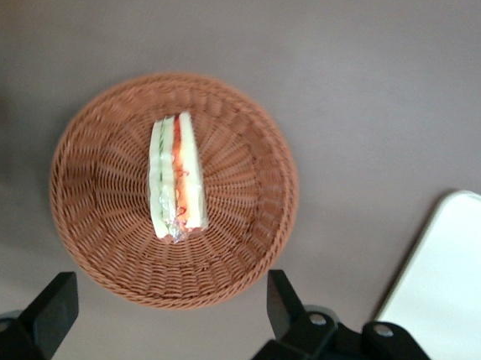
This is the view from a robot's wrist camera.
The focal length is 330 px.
With the basket at column 104, row 206 as reference, answer right or left: where is the sandwich in the image?
right
is a 20 cm opening between the fingers wide enough for the basket at column 104, row 206? (Y/N)
N
